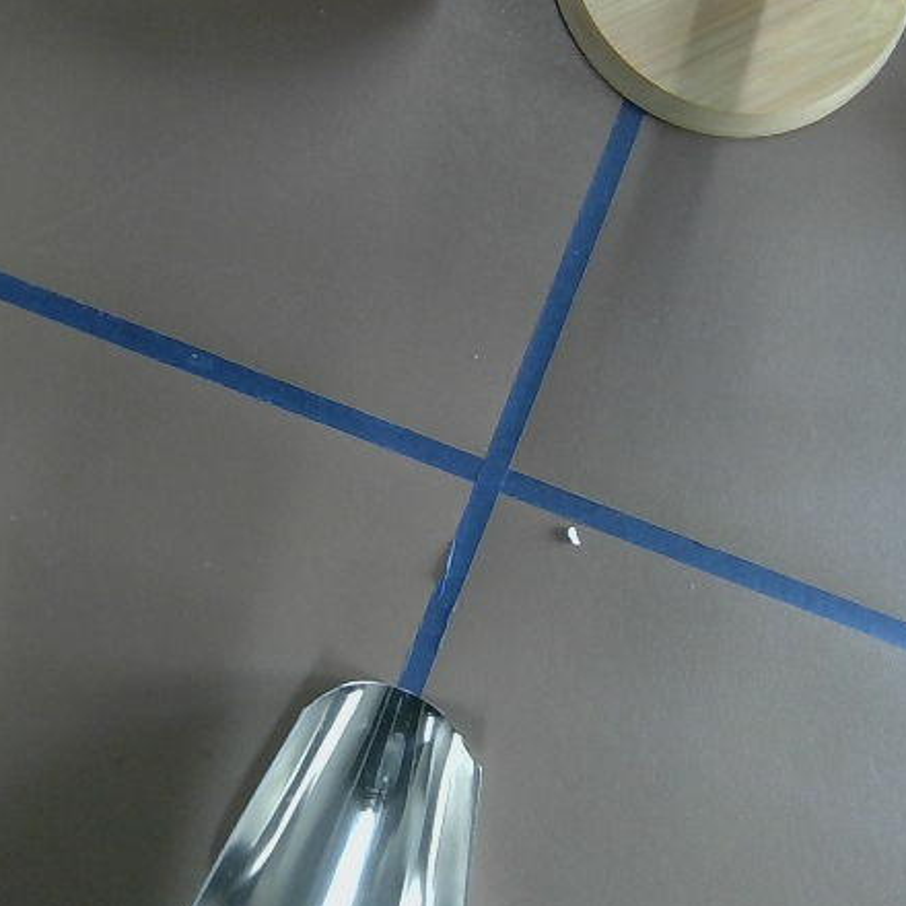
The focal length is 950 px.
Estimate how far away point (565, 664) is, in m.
0.369
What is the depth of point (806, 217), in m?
0.382
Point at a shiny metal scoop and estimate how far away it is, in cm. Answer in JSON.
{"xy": [342, 865], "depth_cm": 33.5}
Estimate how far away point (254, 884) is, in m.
0.330
